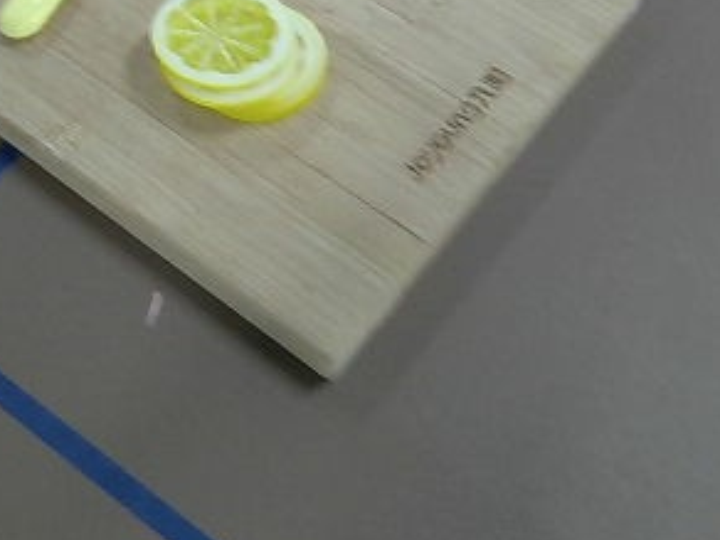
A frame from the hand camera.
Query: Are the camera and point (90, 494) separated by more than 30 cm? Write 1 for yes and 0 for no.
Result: 1
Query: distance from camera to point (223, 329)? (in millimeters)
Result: Approx. 438 mm.
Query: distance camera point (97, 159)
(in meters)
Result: Approx. 0.451 m.
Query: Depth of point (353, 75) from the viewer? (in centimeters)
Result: Approx. 48.2 cm.
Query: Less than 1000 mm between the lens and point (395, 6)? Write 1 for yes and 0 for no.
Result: 1
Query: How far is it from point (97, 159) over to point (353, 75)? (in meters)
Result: Approx. 0.115 m.
